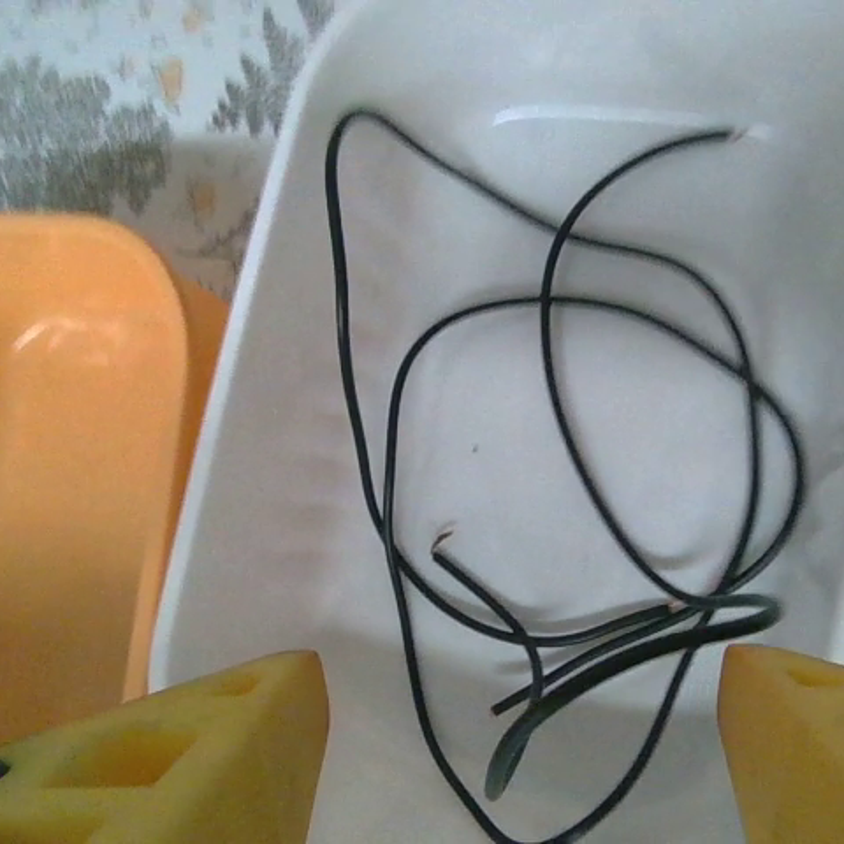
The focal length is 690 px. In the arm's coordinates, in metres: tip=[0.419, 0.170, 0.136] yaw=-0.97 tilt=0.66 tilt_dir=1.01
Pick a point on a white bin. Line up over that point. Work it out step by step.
White bin: at (813, 218)
Where the gripper would land: (635, 599)
Offset right in the picture ≈ 0.059 m
Offset up in the picture ≈ 0.110 m
Picture right, in the arm's axes = (cos(yaw), sin(yaw)) = (cos(-0.97), sin(-0.97)) = (0.565, -0.825)
Picture up, in the arm's axes = (-sin(yaw), cos(yaw)) = (0.825, 0.565)
Move = offset right * picture right + offset up * picture up = 0.059 * (0.565, -0.825) + 0.110 * (0.825, 0.565) = (0.124, 0.013) m
Target = tip + move = (0.419, 0.170) + (0.124, 0.013) = (0.543, 0.183) m
Length of the move = sqrt(0.124^2 + 0.013^2) = 0.125 m
Lined up before the move (within 0.02 m)? 0.125 >= 0.02, so no
